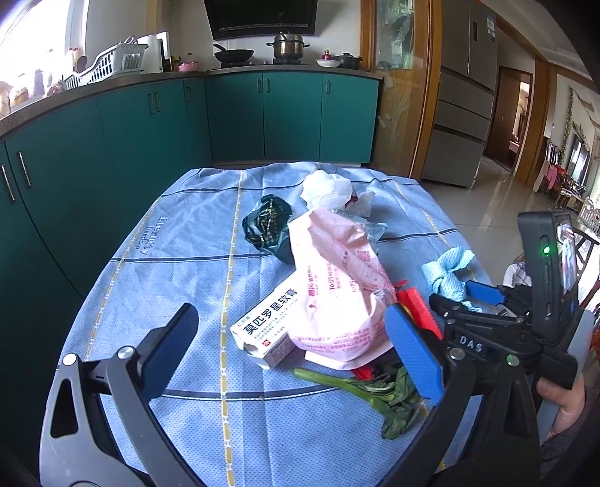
[request] Which sits in front relative to the camera, the point at [394, 368] or the point at [184, 209]?
[reply] The point at [394, 368].
[request] Which sits in front relative to the camera, the point at [321, 381] or the point at [225, 276]?
[reply] The point at [321, 381].
[request] Which sits in front relative to the camera, the point at [431, 340] or the point at [227, 121]?
[reply] The point at [431, 340].
[request] What depth would a depth sensor at the camera report for the point at [260, 425]?
[reply] About 129mm.
[request] The point at [260, 425] from the point at [184, 209], distance?
[reply] About 326mm.
[request] Determine the distance from the point at [394, 368] to the point at [431, 340].
[reply] About 98mm.
